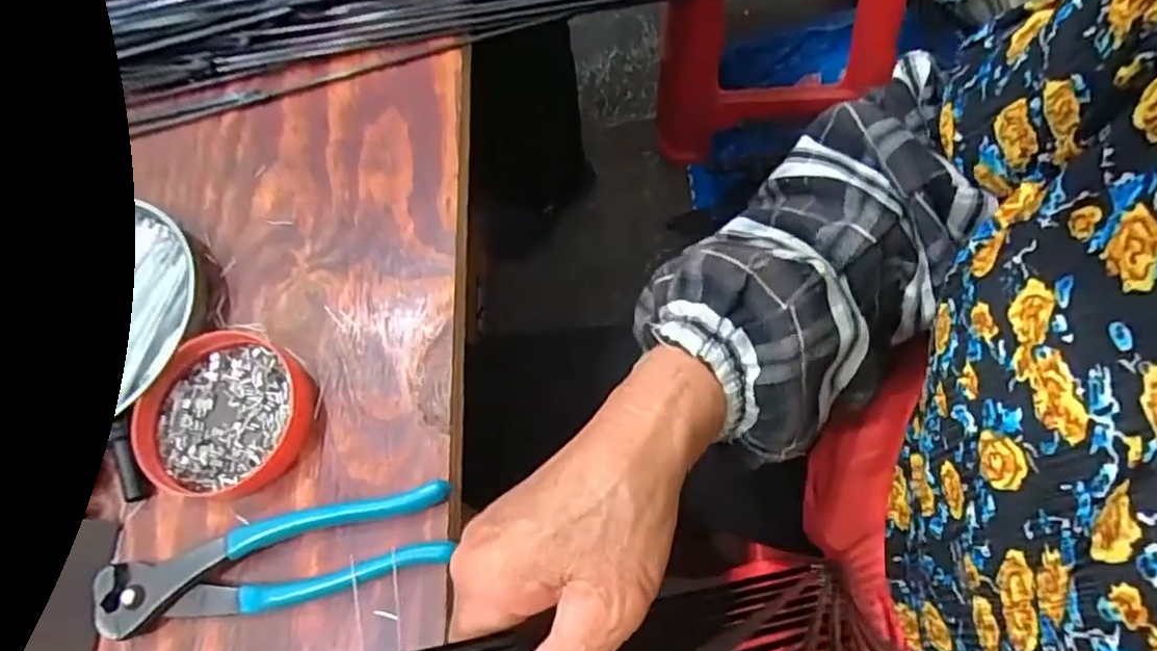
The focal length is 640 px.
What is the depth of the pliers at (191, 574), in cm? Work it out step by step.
Edge pixels: (92, 590), (447, 501)
Actual size parallel to the image plane ~ 16.7 cm
Size in pixels = sqrt((447 - 92)**2 + (590 - 501)**2) = 366 px
Distance from the camera = focal length * actual size / size in pixels = 640 * 16.7 / 366 = 29.2 cm
